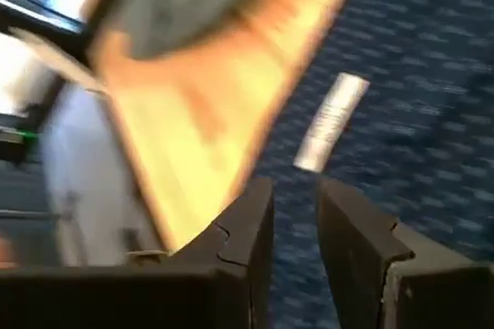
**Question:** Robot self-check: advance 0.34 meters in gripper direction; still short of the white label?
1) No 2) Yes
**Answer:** 1

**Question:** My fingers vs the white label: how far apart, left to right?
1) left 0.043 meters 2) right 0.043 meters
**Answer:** 2

